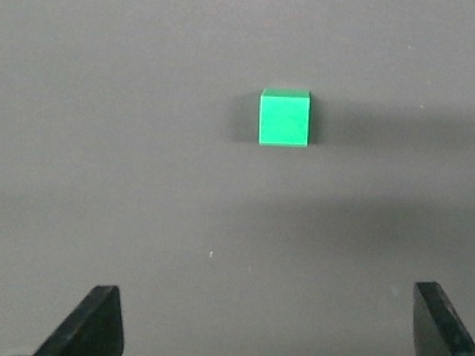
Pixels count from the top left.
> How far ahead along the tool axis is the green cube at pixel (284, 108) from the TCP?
About 19.7 cm.
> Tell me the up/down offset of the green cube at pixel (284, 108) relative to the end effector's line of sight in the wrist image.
5.9 cm up.
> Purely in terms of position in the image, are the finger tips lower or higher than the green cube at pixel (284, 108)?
Lower.
